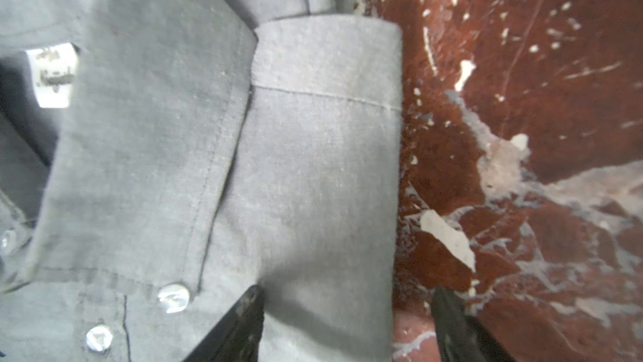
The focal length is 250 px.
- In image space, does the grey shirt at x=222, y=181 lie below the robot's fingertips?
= no
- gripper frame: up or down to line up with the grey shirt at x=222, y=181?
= up
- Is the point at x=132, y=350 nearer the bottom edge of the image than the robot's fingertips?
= yes
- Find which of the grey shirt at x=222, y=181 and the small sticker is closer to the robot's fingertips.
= grey shirt
